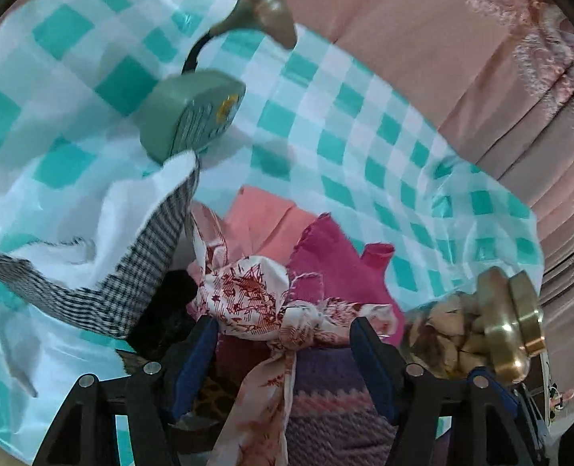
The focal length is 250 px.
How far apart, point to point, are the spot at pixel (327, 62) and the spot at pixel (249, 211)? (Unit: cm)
35.5cm
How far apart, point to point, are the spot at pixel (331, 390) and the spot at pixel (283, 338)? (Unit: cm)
3.6cm
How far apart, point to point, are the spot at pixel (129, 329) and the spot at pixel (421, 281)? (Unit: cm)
39.3cm
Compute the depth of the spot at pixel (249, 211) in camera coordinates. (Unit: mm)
217mm
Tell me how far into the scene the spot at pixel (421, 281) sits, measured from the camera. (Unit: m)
0.354m
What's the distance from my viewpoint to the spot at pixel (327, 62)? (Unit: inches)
14.7in
